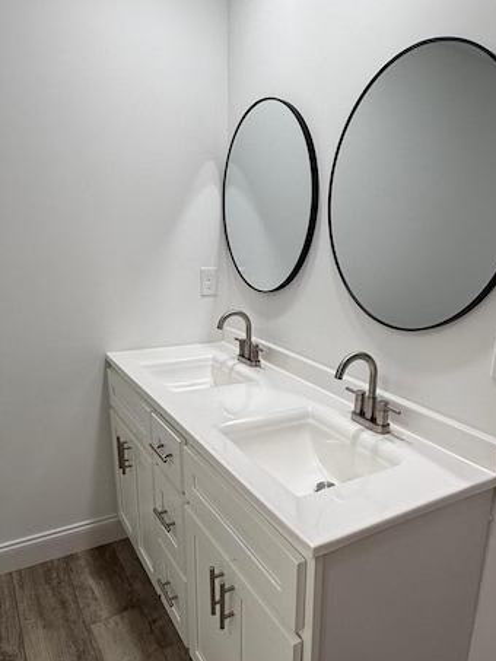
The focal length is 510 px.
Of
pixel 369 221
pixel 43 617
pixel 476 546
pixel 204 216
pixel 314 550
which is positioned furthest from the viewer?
pixel 204 216

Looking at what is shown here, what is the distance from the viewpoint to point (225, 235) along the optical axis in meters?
2.35

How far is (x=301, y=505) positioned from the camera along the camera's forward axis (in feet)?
3.25

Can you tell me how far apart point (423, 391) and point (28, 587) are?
1.75 m

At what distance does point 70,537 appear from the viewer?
226cm

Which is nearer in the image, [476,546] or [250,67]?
[476,546]

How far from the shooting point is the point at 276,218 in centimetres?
194

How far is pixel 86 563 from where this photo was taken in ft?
7.24

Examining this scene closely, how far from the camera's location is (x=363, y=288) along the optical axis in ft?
4.92

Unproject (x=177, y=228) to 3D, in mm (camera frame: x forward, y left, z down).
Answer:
(2275, 274, -417)

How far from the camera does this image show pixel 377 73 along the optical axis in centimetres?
145

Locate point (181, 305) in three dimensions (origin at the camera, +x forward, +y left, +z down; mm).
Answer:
(2329, 268, -94)

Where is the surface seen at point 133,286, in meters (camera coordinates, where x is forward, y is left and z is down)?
(2.23, 0.45, -0.17)

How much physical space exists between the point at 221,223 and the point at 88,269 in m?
0.59

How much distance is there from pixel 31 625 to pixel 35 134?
1.74 meters

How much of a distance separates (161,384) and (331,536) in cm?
103

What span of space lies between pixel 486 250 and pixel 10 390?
1.79 m

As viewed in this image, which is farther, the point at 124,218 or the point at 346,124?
the point at 124,218

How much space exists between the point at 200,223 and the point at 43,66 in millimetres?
748

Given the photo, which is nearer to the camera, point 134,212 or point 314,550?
point 314,550

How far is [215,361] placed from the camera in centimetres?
217

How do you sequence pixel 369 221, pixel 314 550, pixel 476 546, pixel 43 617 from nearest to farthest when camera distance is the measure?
pixel 314 550 → pixel 476 546 → pixel 369 221 → pixel 43 617

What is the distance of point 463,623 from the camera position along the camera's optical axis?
1181mm
